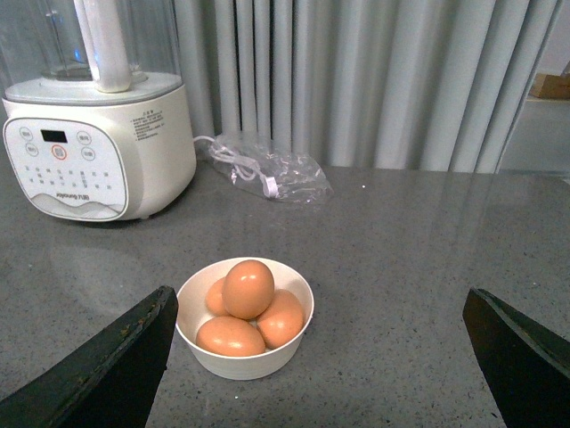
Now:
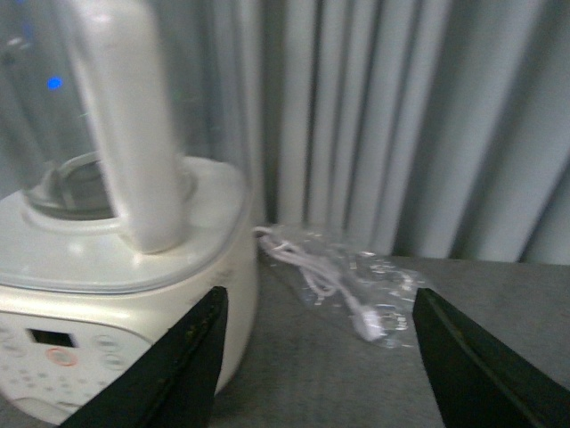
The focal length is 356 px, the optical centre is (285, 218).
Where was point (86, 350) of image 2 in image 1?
[73, 144]
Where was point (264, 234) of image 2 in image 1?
[209, 143]
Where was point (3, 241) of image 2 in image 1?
[27, 89]
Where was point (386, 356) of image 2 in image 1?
[280, 206]
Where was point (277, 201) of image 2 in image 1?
[221, 121]
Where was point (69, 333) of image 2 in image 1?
[64, 131]
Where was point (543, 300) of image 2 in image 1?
[407, 185]
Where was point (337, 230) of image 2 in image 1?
[264, 140]
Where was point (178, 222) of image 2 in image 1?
[126, 72]
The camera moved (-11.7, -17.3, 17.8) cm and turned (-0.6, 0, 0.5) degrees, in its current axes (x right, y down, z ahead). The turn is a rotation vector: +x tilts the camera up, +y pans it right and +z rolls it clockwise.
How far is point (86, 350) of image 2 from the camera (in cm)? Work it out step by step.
In image 1: (73, 144)
Lens distortion: small
With the camera's turn undone = (73, 144) rotated by (0.6, 0, -0.5) degrees = (72, 142)
Shift in y = 142 - 350 = -208 px
Pixels from centre = 142 - 218 = -76 px
Depth = (focal length * move down - pixels from centre * move ahead) / shift = (356 * (-17.3) - (-76) * 17.8) / (-208) = (-6158.8 - (-1352.8)) / (-208) = -4806 / (-208) = 23.1 cm
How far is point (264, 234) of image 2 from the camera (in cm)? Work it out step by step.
In image 1: (209, 143)
Lens distortion: small
With the camera's turn undone = (209, 143) rotated by (0.6, 0, -0.5) degrees = (208, 140)
Shift in y = 140 - 234 = -94 px
Pixels from centre = 140 - 218 = -78 px
Depth = (focal length * move down - pixels from centre * move ahead) / shift = (356 * (-17.3) - (-78) * 17.8) / (-94) = (-6158.8 - (-1388.4)) / (-94) = -4770.4 / (-94) = 50.7 cm
